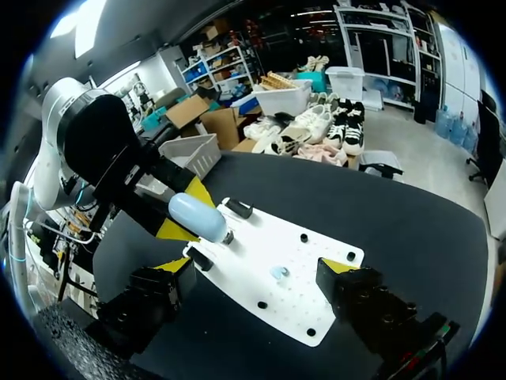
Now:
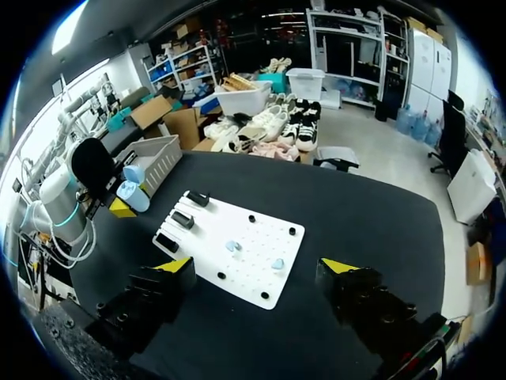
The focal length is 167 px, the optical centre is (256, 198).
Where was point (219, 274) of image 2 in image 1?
[260, 303]
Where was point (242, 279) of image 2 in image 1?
[286, 310]
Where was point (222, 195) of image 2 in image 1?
[267, 206]
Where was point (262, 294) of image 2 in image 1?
[309, 331]
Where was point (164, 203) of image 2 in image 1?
hidden
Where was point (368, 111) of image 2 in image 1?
[407, 112]
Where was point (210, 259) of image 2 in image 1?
[251, 284]
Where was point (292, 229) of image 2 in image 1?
[351, 254]
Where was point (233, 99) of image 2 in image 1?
[273, 98]
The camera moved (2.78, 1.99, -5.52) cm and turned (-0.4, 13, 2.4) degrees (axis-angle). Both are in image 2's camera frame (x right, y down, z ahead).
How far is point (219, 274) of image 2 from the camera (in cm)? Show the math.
Same point in image 1: (260, 303)
Lens distortion: too large to triangulate
Estimated depth: about 25.4 cm
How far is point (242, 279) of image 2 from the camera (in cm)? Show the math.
Same point in image 1: (286, 310)
Lens distortion: too large to triangulate
Estimated depth: about 25.2 cm
